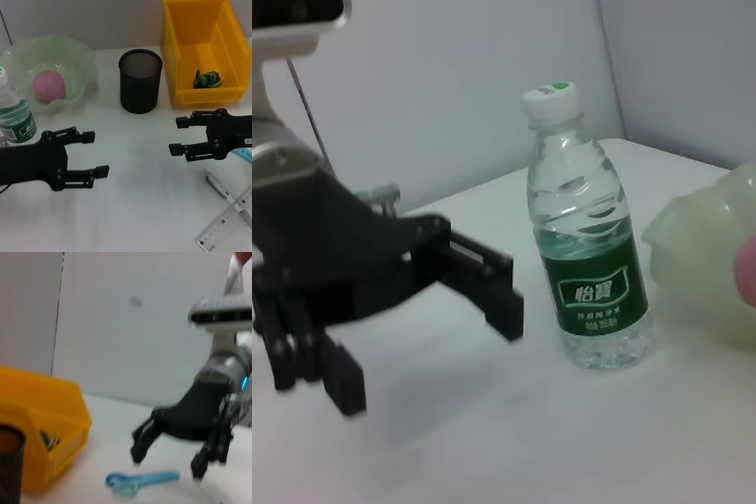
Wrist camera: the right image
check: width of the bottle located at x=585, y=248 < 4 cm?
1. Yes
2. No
2
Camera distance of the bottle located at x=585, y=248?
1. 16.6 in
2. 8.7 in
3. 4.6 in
1
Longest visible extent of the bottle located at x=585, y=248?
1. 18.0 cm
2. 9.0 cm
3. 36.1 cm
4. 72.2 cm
1
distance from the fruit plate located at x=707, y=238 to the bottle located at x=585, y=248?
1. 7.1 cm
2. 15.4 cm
2
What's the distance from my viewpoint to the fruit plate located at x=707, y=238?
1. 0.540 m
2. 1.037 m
1
